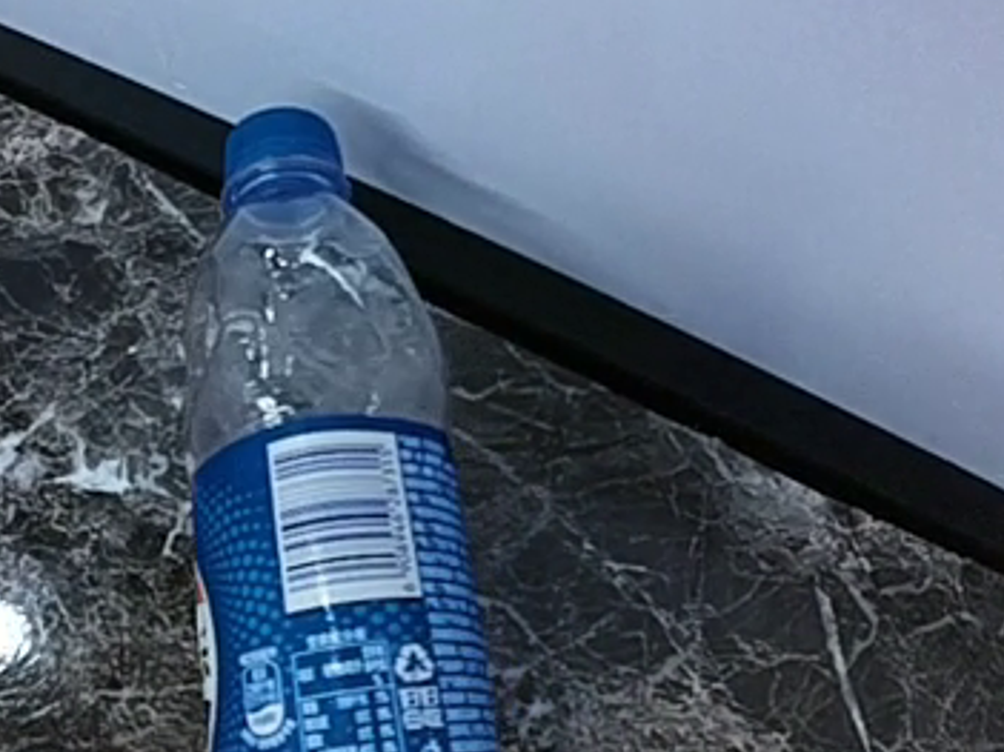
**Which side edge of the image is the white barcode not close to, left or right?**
right

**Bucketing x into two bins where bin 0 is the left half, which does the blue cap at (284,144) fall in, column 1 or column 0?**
column 0

